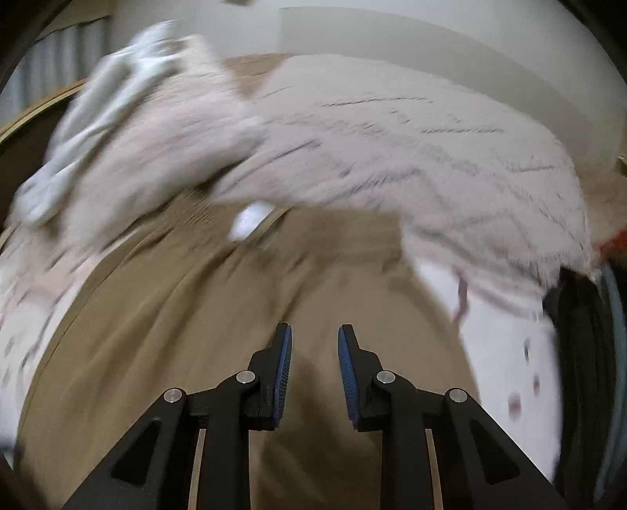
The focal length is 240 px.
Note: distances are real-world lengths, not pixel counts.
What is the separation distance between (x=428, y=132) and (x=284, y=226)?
0.235m

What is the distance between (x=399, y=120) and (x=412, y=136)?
0.032m

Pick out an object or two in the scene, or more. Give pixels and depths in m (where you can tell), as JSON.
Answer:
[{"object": "trousers", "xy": [196, 334], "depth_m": 0.156}, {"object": "pale grey cloth", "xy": [98, 118]}]

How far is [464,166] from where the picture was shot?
0.246 m

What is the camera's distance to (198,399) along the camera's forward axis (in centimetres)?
6.6

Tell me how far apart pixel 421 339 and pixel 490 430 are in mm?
107

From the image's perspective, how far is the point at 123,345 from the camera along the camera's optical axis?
0.491 ft

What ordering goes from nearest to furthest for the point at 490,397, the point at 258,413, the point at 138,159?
1. the point at 258,413
2. the point at 490,397
3. the point at 138,159

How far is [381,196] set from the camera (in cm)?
25.9

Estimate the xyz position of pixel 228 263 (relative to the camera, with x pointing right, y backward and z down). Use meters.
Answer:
(-0.070, -0.184, -0.004)

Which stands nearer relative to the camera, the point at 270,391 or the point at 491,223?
the point at 270,391

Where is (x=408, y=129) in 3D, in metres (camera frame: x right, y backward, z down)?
(0.121, -0.263, -0.181)

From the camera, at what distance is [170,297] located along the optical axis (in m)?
0.166

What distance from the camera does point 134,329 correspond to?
156 millimetres

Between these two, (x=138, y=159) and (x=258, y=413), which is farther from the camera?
(x=138, y=159)

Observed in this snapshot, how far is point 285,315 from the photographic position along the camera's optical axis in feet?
0.533

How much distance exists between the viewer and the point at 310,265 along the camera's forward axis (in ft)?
0.602

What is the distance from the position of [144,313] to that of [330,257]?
0.162 meters
